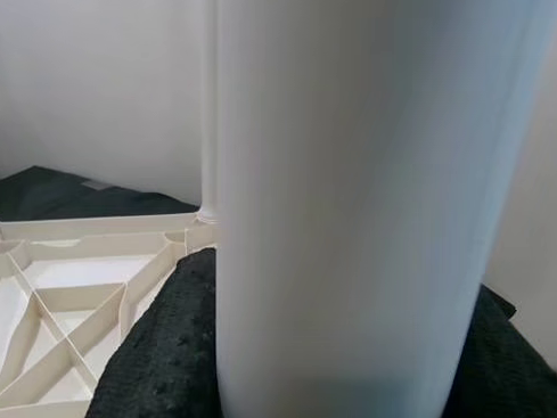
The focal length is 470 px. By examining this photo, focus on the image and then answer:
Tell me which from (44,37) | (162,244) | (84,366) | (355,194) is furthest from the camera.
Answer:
(44,37)

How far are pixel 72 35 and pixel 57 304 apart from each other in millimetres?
476

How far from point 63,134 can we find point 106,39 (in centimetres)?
21.6

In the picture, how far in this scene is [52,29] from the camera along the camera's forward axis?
0.773 metres

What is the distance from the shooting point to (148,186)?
0.840 m

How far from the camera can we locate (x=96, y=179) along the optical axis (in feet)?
2.871

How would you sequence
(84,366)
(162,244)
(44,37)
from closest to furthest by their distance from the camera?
1. (84,366)
2. (162,244)
3. (44,37)

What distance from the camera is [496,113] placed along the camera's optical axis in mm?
56

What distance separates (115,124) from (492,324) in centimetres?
82.5

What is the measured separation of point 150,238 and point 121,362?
588 mm

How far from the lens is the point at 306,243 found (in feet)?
0.201

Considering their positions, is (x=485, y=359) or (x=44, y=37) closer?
(x=485, y=359)

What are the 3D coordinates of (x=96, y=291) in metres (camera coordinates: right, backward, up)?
(-0.211, -0.527, -0.095)

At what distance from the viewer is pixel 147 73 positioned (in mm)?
746

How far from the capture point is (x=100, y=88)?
78.9 centimetres

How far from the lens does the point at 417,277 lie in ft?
0.203

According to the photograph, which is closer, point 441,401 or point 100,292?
point 441,401

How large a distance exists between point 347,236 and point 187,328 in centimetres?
2.5

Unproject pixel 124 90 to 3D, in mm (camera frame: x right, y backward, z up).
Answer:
(-259, -775, 199)

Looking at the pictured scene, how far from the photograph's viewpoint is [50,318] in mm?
492

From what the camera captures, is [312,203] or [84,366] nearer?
[312,203]

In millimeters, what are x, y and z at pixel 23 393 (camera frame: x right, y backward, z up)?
(-233, -411, -169)
